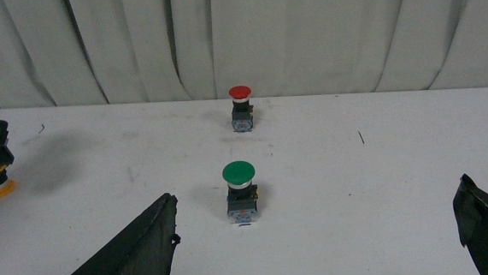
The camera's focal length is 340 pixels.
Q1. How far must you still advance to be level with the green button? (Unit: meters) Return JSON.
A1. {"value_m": 0.235}

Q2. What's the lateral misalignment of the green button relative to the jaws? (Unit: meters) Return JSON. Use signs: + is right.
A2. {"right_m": -0.051}

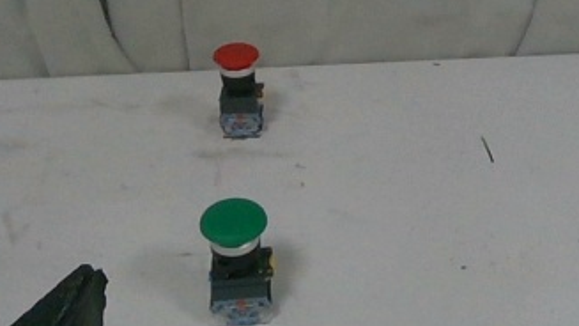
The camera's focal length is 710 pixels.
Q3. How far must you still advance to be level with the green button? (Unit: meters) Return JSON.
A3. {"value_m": 0.235}

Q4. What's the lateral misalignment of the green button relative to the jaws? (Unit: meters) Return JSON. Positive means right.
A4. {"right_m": -0.051}

